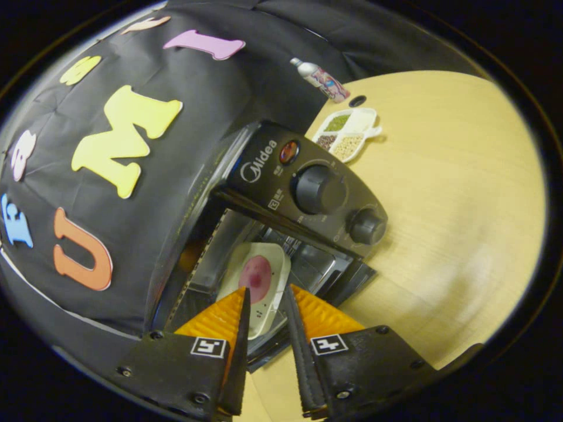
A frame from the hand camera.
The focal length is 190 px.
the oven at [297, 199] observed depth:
0.121 m
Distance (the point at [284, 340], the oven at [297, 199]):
0.206 m
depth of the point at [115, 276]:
0.417 m
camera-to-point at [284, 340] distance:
0.189 m
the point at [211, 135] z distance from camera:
0.468 m
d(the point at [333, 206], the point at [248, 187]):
0.056 m
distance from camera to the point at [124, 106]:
0.319 m
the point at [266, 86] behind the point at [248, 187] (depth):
0.390 m
